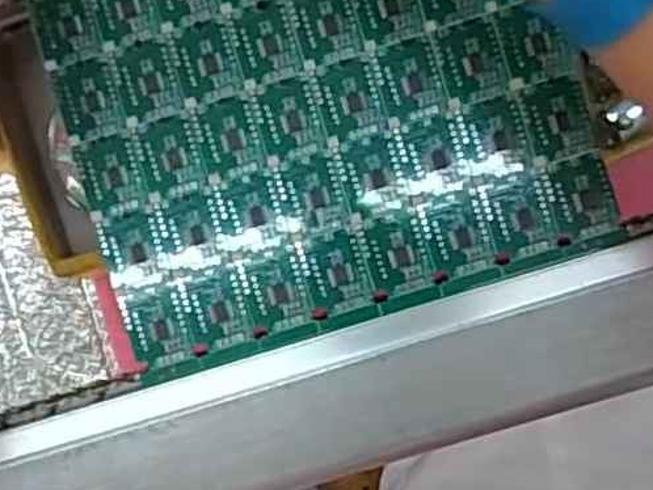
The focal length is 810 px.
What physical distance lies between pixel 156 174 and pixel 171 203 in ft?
0.038

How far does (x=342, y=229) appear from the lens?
11.25 inches

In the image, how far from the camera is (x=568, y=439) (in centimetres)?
42.4

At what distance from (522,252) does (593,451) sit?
18.2 centimetres

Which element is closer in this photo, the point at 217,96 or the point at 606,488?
the point at 217,96

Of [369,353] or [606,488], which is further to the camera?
[606,488]

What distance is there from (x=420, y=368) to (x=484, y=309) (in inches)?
1.18

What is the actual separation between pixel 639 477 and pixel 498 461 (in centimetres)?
7.0

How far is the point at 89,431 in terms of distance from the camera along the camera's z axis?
0.276 m

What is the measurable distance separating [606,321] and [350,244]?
8.9 centimetres

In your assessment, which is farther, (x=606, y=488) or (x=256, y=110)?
(x=606, y=488)

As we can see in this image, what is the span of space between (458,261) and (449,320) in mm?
21

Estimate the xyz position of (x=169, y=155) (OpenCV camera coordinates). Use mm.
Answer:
(-55, -32, 285)

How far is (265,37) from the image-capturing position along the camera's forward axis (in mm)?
284

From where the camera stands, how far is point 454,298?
0.283 m

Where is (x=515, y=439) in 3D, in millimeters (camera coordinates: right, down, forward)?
(101, 104, 438)

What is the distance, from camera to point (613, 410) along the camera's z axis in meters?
0.415

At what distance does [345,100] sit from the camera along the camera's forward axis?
28.5 cm

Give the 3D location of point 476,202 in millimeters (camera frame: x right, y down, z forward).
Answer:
(52, -15, 285)

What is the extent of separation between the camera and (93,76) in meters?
0.285

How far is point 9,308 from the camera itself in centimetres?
38.3
